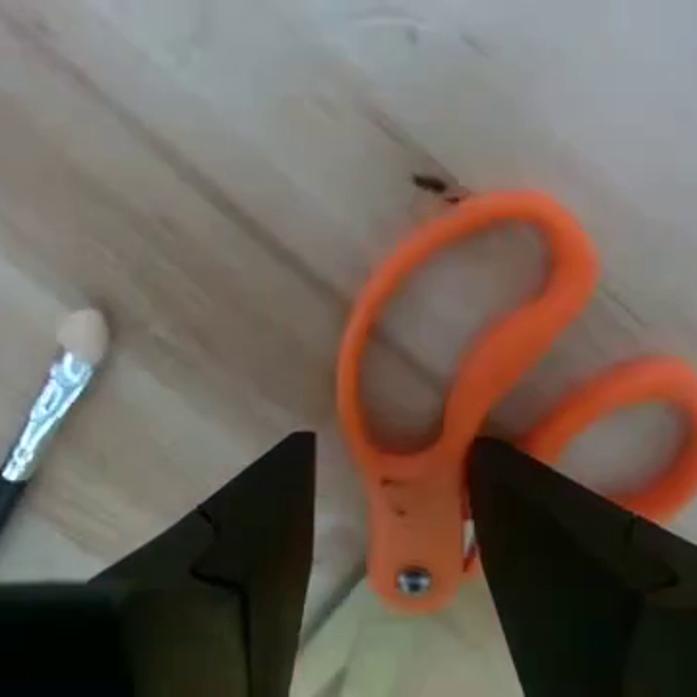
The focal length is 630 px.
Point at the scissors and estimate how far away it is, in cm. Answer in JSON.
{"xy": [423, 560], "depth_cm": 11.8}
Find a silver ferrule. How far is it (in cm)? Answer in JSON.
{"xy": [70, 368], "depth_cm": 11.5}
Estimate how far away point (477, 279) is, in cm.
10.3
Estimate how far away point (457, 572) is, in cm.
11.9
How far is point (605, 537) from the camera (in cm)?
6.9
